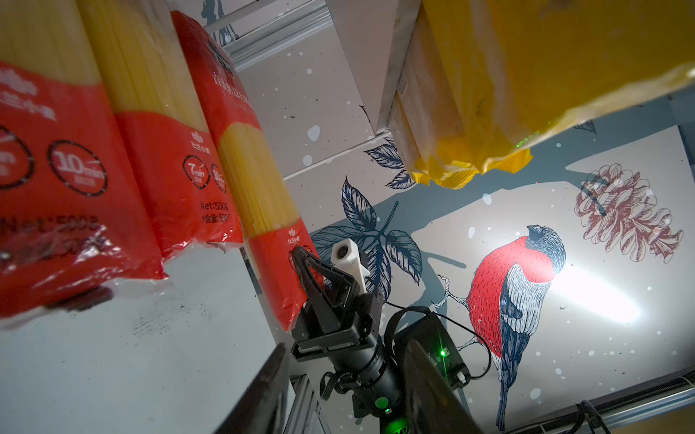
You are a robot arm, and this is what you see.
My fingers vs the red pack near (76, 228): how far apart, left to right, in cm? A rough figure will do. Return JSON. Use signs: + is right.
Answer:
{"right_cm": -9}
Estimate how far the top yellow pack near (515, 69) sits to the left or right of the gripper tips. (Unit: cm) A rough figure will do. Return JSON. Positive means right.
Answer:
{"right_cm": 5}
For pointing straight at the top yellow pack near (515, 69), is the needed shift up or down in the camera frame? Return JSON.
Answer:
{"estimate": "up"}
